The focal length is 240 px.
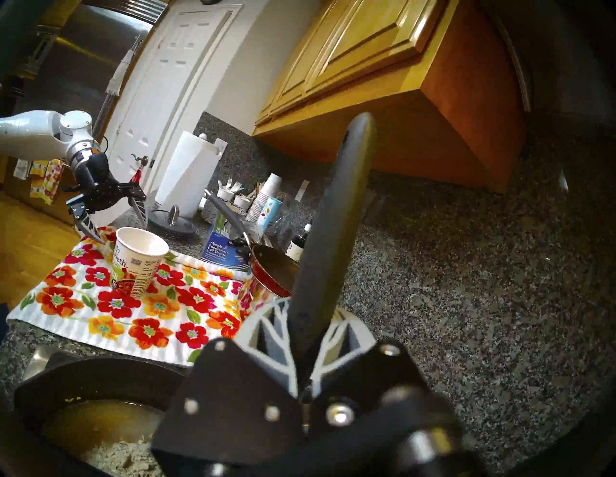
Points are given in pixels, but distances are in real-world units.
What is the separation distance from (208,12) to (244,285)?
1.958 metres

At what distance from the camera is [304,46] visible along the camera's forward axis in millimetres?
963

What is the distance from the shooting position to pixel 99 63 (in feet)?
4.696

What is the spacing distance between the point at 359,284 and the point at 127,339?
0.510 m

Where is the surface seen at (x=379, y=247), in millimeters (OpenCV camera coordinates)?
(196, 29, 601)

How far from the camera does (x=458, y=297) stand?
39.1cm

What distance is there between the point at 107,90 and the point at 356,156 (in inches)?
94.81

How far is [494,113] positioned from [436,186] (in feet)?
0.727

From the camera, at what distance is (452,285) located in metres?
0.409

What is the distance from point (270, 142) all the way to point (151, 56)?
1.318 metres

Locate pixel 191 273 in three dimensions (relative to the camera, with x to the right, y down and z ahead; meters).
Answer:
(-0.260, 0.085, 0.526)

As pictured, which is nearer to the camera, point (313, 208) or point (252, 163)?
point (313, 208)

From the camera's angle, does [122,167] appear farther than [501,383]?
Yes

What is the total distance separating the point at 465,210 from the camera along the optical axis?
1.435ft

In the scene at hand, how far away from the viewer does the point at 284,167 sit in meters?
1.548

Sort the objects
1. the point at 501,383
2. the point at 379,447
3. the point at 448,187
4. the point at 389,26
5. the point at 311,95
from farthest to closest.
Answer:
the point at 311,95 → the point at 448,187 → the point at 389,26 → the point at 501,383 → the point at 379,447

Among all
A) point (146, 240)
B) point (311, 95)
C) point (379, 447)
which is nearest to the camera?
point (379, 447)

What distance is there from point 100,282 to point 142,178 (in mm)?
1384

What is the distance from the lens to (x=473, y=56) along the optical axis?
0.872 ft

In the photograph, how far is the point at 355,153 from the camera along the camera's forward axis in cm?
9.0

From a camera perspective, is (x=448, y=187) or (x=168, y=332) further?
(x=448, y=187)

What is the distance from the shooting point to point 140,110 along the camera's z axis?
1.487 metres

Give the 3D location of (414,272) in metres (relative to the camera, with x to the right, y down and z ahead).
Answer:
(0.237, 0.077, 0.487)
